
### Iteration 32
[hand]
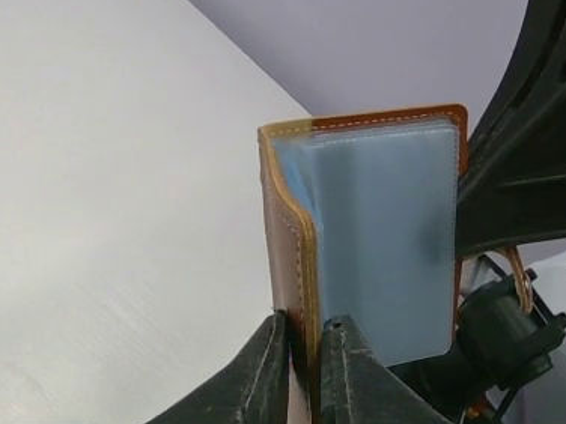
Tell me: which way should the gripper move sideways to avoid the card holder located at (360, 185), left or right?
left
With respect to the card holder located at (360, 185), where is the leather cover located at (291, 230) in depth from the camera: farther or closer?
closer

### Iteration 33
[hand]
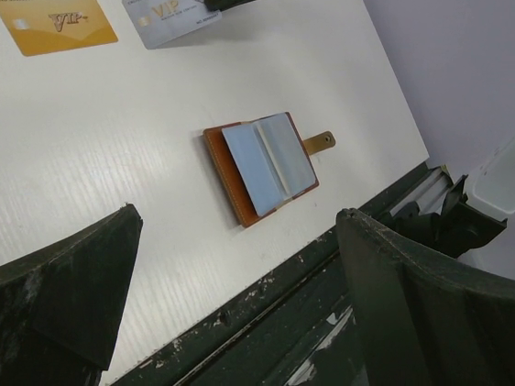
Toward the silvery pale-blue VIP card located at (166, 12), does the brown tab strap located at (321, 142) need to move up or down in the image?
up
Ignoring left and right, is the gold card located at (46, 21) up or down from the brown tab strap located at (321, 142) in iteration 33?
up
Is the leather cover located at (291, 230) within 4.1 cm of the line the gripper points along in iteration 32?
yep
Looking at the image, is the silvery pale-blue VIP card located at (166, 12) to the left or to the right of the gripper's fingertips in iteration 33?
left
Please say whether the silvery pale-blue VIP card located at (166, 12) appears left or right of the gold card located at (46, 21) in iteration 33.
right
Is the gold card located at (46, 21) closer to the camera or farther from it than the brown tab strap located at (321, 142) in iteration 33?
closer
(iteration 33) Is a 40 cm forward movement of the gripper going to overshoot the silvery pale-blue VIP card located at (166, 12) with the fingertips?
yep
